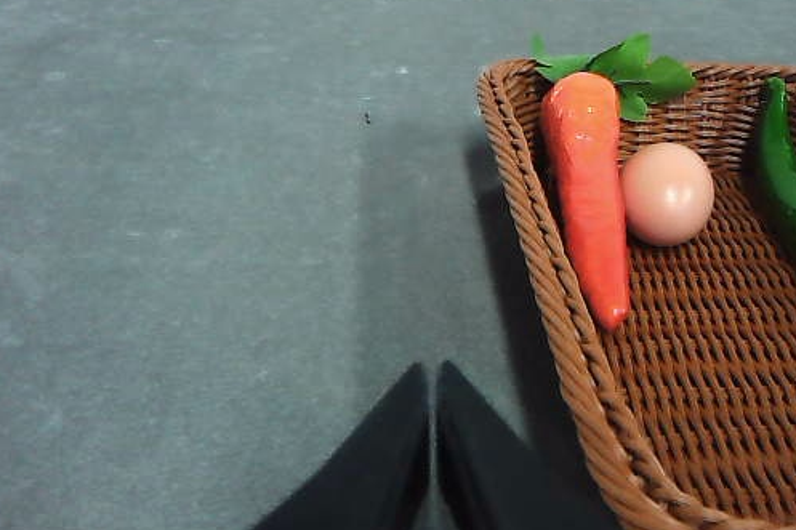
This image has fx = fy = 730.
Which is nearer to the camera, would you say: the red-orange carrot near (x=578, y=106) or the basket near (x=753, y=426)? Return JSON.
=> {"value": "basket"}
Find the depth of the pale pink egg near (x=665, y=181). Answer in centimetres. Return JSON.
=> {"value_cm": 33.0}
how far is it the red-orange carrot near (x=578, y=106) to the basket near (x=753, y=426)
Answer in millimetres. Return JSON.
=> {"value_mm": 162}
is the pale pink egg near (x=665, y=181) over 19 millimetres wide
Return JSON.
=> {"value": true}
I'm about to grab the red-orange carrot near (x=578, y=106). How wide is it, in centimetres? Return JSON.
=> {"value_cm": 2.8}
